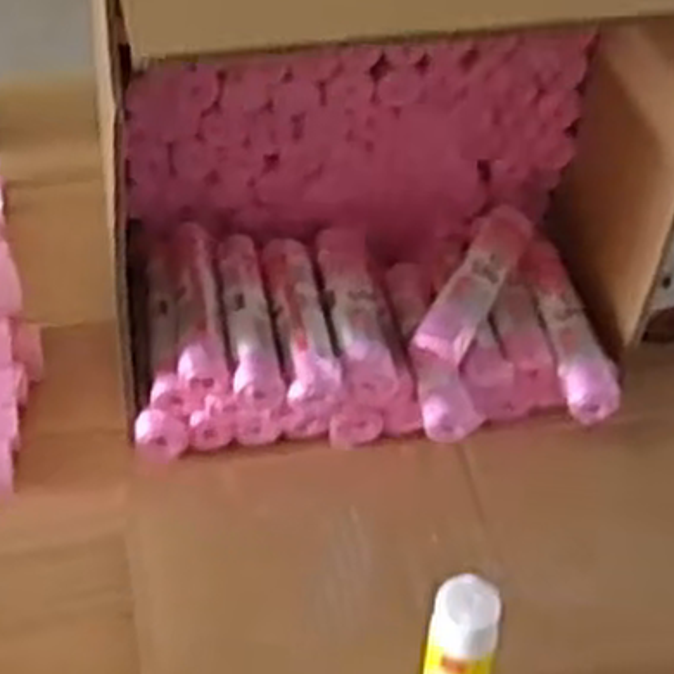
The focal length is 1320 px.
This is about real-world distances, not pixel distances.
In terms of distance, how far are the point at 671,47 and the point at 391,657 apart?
35.1cm

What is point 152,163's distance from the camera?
2.584 feet

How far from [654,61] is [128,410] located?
1.164 feet

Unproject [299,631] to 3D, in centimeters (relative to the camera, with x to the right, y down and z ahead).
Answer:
(-2.1, 15.4, 71.5)

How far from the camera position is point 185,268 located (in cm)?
79.9

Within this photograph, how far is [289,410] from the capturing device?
74.9 centimetres

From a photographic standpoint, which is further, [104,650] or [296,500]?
[296,500]

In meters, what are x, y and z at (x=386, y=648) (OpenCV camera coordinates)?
(0.024, 0.160, 0.711)

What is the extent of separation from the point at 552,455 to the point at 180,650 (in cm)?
24.9

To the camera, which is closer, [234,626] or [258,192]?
[234,626]

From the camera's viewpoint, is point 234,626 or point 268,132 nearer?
point 234,626

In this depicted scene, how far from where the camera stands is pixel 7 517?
0.748m

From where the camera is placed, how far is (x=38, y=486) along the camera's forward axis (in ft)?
2.513

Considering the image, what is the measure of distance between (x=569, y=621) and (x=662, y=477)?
113 millimetres

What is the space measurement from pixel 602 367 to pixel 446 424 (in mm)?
96

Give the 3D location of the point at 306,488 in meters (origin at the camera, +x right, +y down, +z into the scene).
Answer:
(-0.018, 0.086, 0.776)

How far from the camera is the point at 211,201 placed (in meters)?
0.826

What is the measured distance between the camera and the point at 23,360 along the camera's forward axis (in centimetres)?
81.3

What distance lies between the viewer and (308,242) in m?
0.833

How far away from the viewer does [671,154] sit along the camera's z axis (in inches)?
28.84

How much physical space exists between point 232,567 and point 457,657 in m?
0.161
